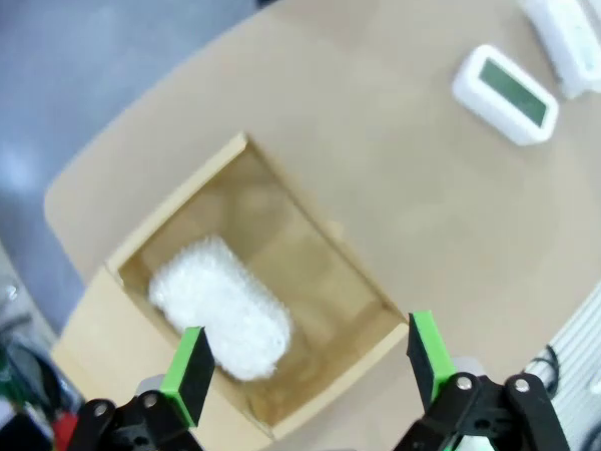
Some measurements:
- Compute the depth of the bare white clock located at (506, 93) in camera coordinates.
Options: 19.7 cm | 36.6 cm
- 36.6 cm
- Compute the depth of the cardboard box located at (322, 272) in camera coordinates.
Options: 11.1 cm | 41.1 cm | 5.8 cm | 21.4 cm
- 41.1 cm
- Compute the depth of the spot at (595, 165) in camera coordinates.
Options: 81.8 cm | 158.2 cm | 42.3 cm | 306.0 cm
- 42.3 cm
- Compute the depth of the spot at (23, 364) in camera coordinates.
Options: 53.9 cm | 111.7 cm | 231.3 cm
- 111.7 cm
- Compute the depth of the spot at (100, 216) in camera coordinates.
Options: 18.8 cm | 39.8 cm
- 39.8 cm
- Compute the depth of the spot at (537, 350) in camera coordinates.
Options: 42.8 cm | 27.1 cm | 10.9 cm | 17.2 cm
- 42.8 cm
